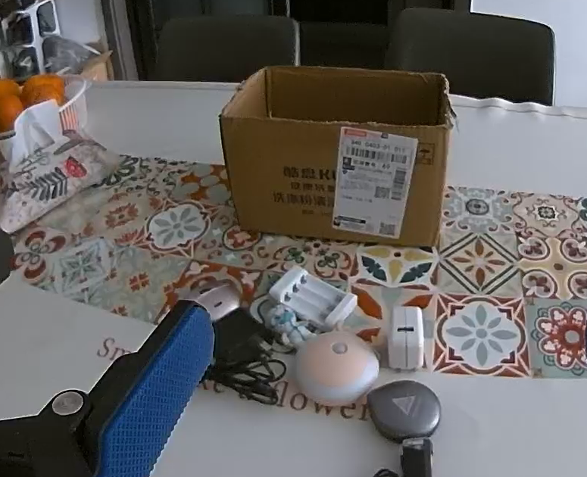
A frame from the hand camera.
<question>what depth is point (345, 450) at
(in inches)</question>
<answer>About 13.7 inches</answer>
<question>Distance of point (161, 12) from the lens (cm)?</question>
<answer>About 189.5 centimeters</answer>
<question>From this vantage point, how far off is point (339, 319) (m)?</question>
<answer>About 0.438 meters</answer>
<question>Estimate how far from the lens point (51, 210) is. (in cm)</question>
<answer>About 64.3 centimeters</answer>
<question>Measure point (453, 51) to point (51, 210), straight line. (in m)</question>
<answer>About 0.850 meters</answer>
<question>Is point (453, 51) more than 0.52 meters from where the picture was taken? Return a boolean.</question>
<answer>True</answer>
